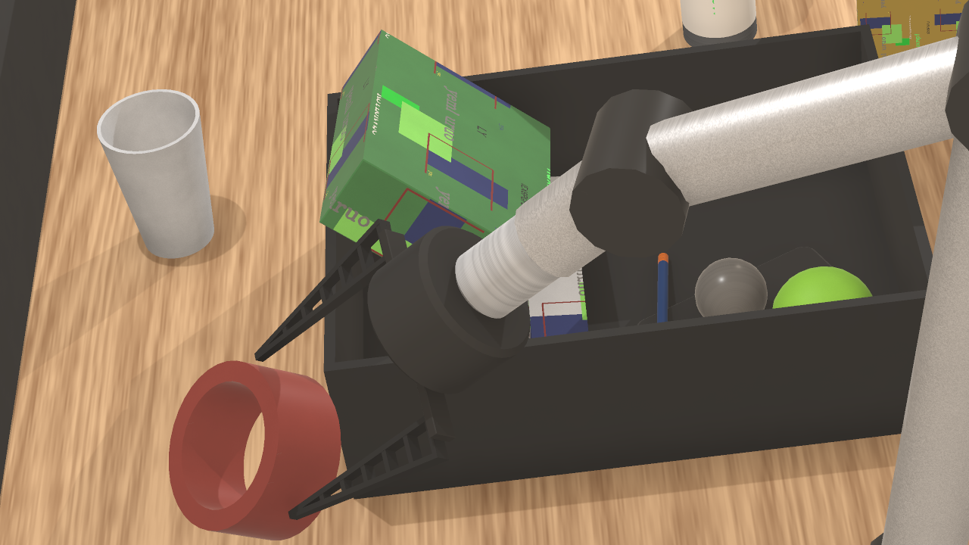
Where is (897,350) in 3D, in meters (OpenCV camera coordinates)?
(0.268, 0.051, 1.598)

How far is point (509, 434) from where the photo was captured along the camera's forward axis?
5.359 ft

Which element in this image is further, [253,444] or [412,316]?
[253,444]

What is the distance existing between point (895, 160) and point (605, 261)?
9.68 inches

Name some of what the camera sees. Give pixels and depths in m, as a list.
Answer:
- box [427,150]: 1.661 m
- cup [161,169]: 1.818 m

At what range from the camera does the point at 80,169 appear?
198.6 cm

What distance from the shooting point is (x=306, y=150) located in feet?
6.453

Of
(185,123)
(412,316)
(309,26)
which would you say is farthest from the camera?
(309,26)

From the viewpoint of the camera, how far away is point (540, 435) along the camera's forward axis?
1.635m

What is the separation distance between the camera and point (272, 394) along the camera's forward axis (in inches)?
55.85

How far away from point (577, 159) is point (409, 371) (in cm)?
54.6

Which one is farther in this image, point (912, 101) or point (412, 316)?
point (412, 316)

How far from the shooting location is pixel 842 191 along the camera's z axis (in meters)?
1.839

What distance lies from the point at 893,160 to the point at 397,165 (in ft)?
1.130

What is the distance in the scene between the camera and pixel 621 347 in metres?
1.587

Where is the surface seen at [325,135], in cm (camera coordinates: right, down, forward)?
(-12.8, -11.0, 197.8)

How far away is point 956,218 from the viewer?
1.198m

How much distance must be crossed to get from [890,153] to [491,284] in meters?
0.240
